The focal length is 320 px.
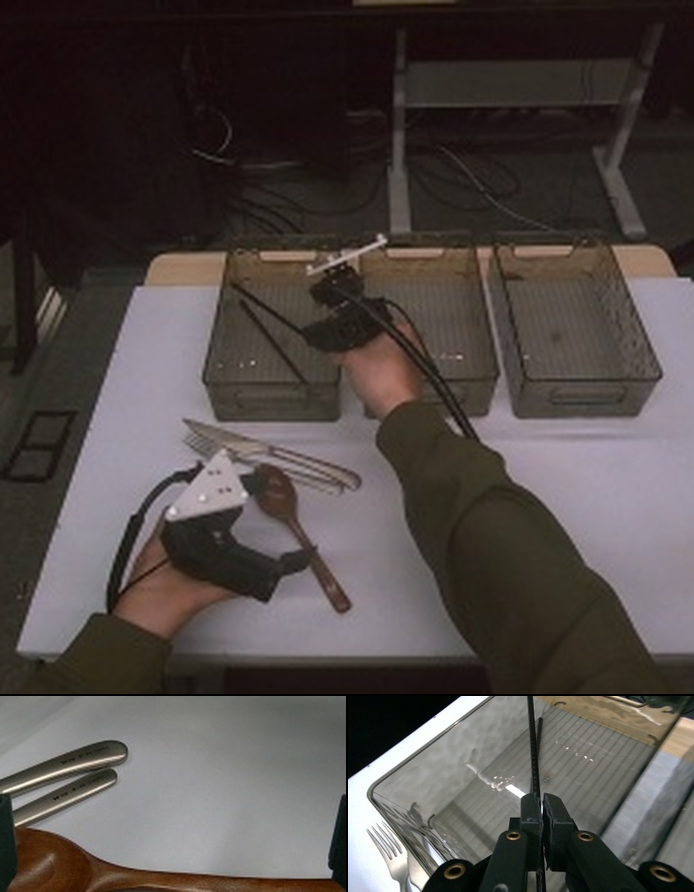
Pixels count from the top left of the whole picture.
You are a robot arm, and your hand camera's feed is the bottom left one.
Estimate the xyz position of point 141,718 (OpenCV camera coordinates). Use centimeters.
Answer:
(-2.2, -5.2, 22.0)

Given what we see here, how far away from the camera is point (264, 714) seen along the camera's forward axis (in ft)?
0.800

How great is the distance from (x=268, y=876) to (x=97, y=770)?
0.344 ft

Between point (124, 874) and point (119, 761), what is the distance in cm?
7.5

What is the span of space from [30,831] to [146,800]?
0.205 ft

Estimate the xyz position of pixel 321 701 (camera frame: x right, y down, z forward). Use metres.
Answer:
(0.118, -0.075, 0.266)

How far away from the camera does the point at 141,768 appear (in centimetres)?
19.1

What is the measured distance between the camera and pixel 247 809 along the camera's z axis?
18.3 cm

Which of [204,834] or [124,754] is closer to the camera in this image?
[204,834]

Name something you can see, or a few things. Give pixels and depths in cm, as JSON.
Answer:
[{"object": "wooden spoon", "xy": [141, 879], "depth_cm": 13.5}]

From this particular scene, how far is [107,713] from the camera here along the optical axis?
21.9cm

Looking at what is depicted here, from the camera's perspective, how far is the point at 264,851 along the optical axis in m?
0.167

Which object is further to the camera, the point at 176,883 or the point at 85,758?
the point at 85,758

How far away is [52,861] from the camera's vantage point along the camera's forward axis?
0.132m

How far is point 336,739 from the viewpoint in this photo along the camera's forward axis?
9.30 inches

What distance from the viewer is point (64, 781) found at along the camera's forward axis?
0.174 meters

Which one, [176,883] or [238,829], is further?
[238,829]

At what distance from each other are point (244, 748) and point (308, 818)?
0.059 meters
